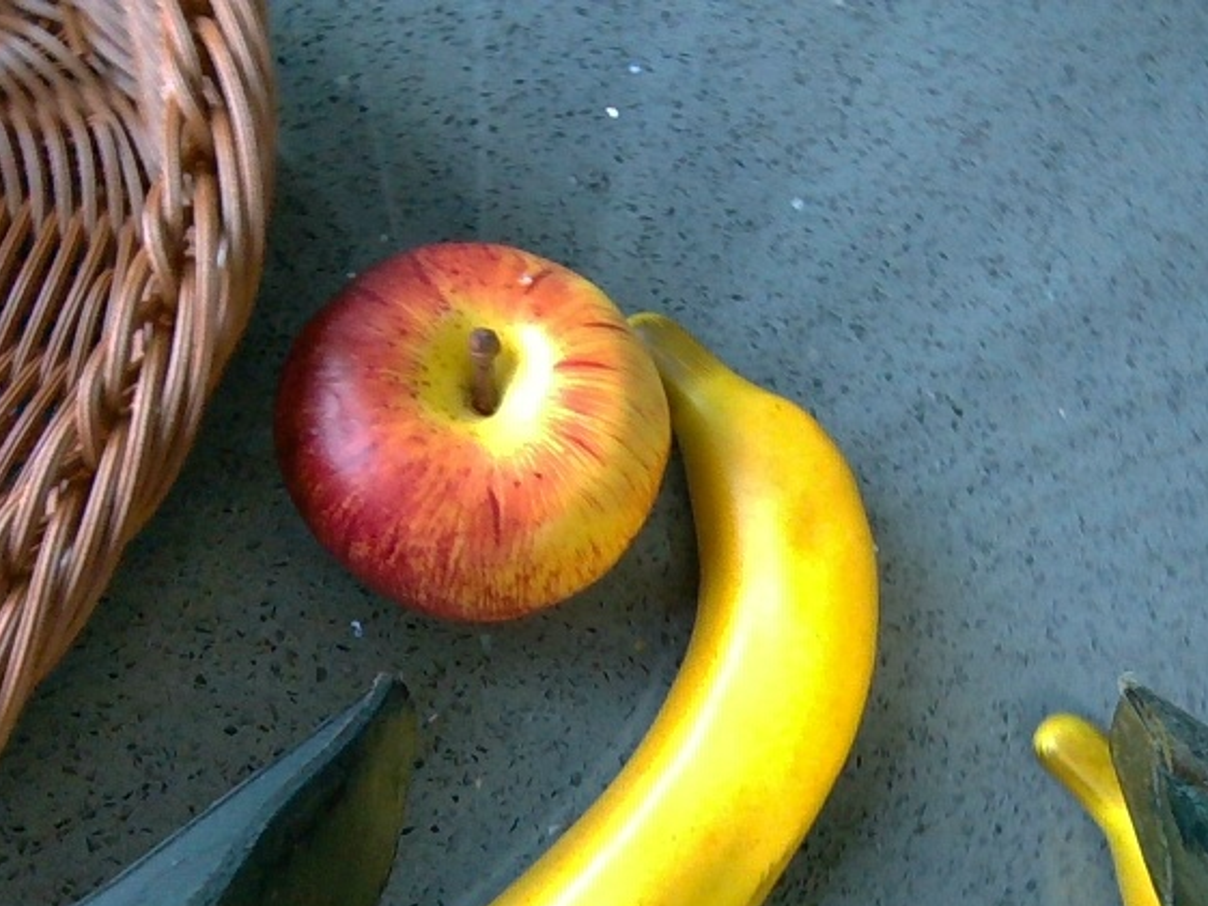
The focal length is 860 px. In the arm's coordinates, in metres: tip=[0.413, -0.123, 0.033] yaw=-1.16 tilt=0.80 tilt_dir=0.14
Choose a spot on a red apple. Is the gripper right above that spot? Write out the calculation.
Red apple: at (474, 431)
Spot straight below the gripper: (588, 722)
Offset right in the image ≈ -0.033 m
Offset up in the image ≈ 0.047 m
Image right, in the arm's axes = (cos(yaw), sin(yaw)) = (cos(-1.16), sin(-1.16)) = (0.399, -0.917)
Image up, in the arm's axes = (-sin(yaw), cos(yaw)) = (0.917, 0.399)
Move = offset right * image right + offset up * image up = -0.033 * (0.399, -0.917) + 0.047 * (0.917, 0.399) = (0.030, 0.049) m
New position = tip + move = (0.413, -0.123) + (0.030, 0.049) = (0.443, -0.074) m
Distance to move = sqrt(0.030^2 + 0.049^2) = 0.057 m
Lined up (within 0.02 m)? 0.057 >= 0.02, so no
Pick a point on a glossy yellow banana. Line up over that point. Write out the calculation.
Glossy yellow banana: at (787, 625)
Spot straight below the gripper: (588, 722)
Offset right in the image ≈ 0.032 m
Offset up in the image ≈ 0.020 m
Image right, in the arm's axes = (cos(yaw), sin(yaw)) = (cos(-1.16), sin(-1.16)) = (0.399, -0.917)
Image up, in the arm's axes = (-sin(yaw), cos(yaw)) = (0.917, 0.399)
Move = offset right * image right + offset up * image up = 0.032 * (0.399, -0.917) + 0.020 * (0.917, 0.399) = (0.031, -0.021) m
New position = tip + move = (0.413, -0.123) + (0.031, -0.021) = (0.444, -0.144) m
Distance to move = sqrt(0.031^2 + (-0.021)^2) = 0.037 m
Lined up before moving (within 0.02 m)? 0.037 >= 0.02, so no
